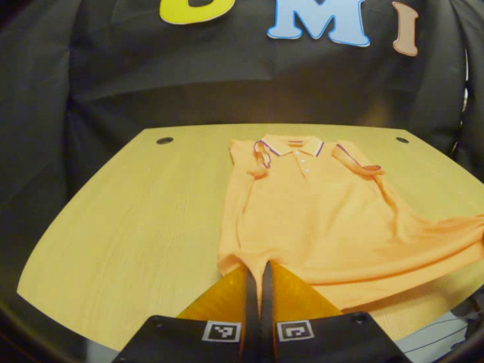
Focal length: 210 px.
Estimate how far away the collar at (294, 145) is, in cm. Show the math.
Physical span ≈ 15.9 cm
Opposite edges: (266, 144), (322, 146)
Apparent span = √((322 - 266)² + (146 - 144)²) = 56 px
Distance from the camera = focal length × physical span / apparent span = 210 × 15.9 / 56 = 59.6 cm
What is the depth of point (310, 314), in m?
0.078
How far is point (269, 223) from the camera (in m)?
0.321
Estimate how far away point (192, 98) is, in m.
0.706
